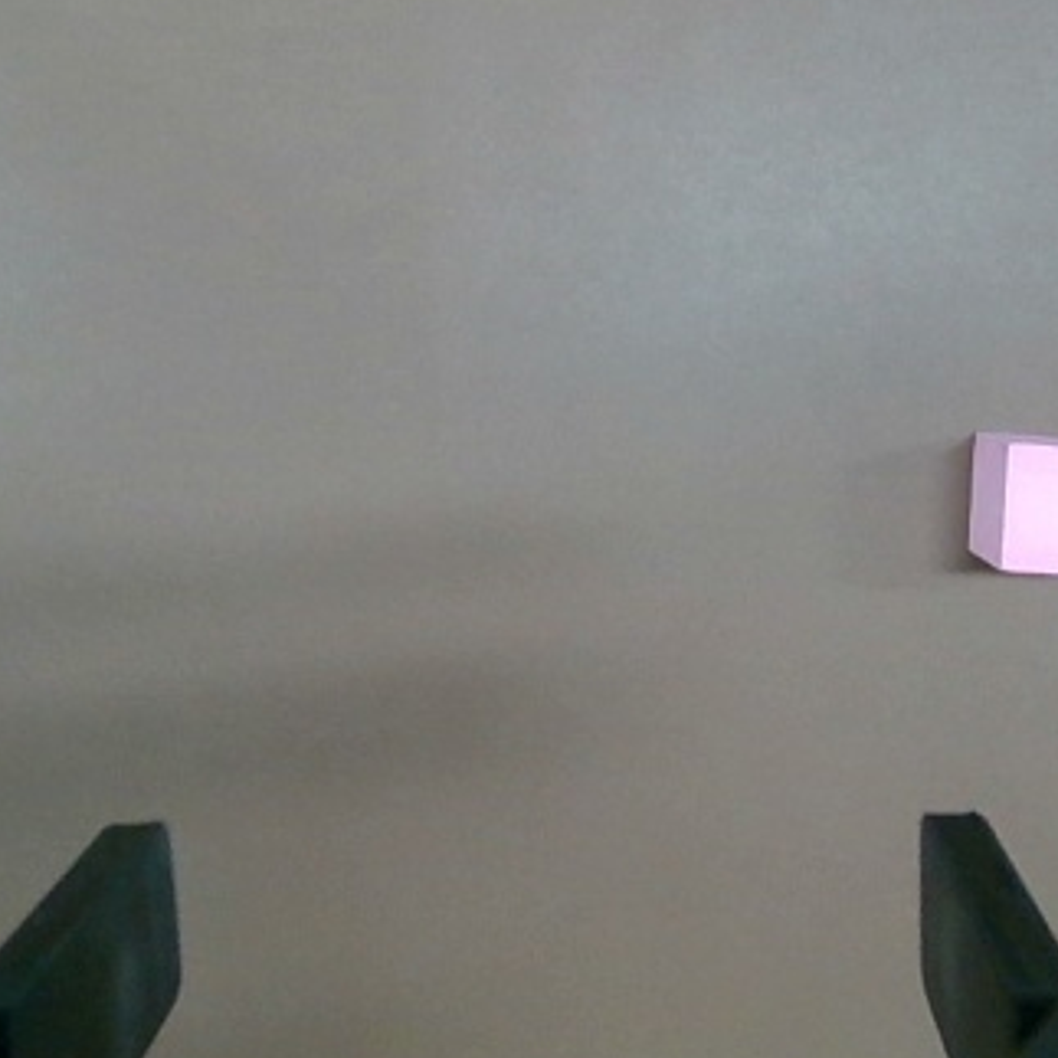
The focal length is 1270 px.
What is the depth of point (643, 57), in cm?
64.6
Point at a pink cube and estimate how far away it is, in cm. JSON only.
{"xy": [1046, 496], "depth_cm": 59.9}
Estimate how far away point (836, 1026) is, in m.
0.67
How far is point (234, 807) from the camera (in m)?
0.66
